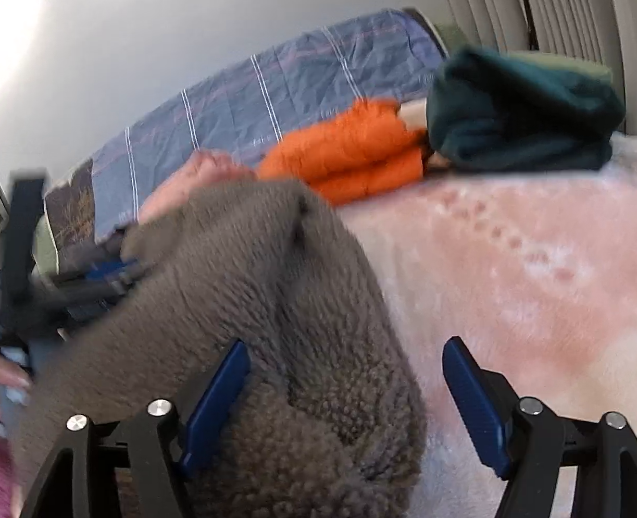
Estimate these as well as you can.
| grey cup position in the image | no grey cup visible |
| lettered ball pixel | not visible |
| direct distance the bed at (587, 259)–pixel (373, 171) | 254 mm |
